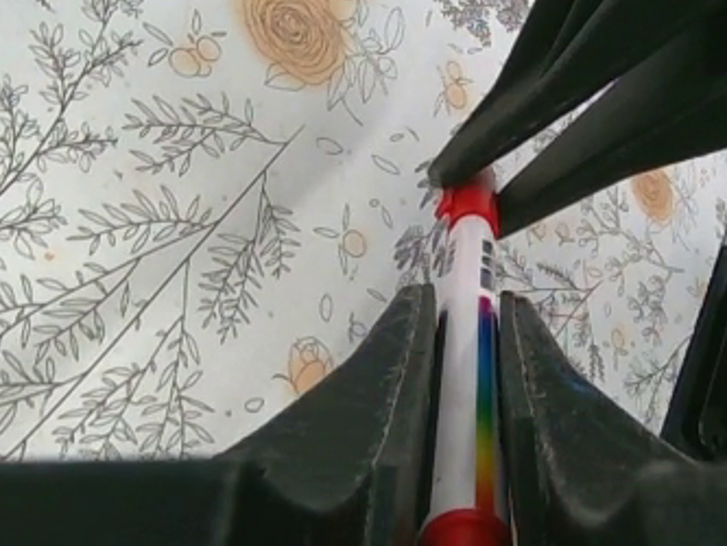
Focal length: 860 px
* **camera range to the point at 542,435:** 84 millimeters
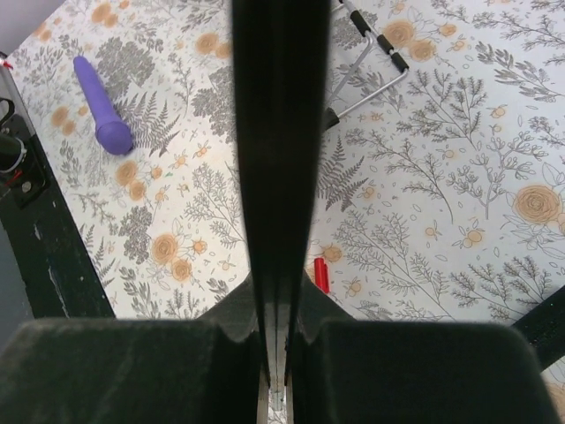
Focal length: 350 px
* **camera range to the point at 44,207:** 567 millimeters
